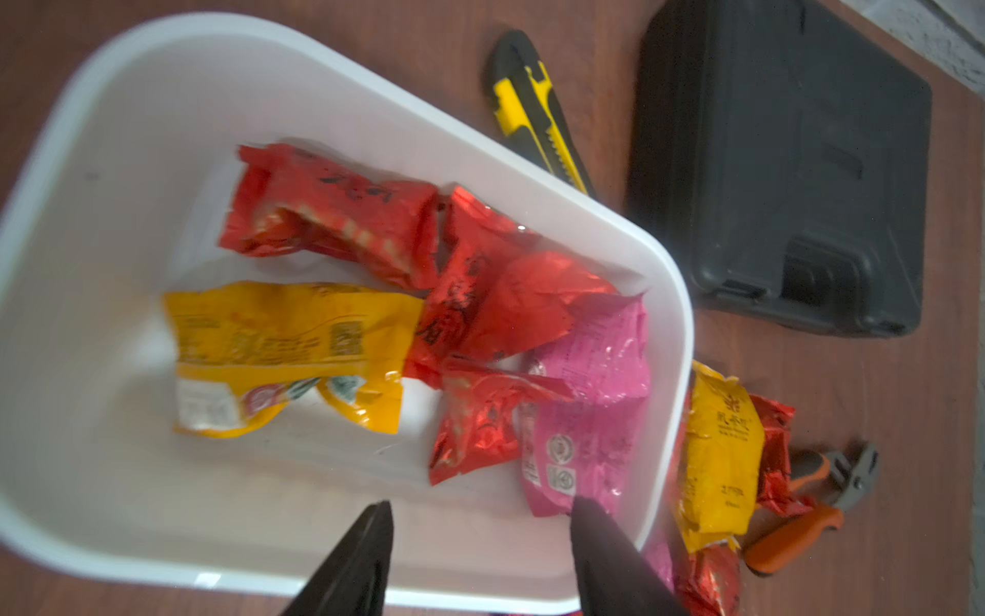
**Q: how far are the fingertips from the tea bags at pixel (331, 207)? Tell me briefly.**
It measures 4.5 inches.

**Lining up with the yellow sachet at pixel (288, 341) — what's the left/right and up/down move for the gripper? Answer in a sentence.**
The move is 3.0 inches to the left and 0.8 inches up.

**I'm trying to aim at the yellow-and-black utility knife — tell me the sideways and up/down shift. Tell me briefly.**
It needs 1.1 inches to the right and 3.7 inches up.

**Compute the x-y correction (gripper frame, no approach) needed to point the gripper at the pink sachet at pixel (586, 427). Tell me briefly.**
You'd move 2.0 inches to the right and 1.4 inches down.

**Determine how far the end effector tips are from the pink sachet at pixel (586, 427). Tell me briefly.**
3.6 inches.

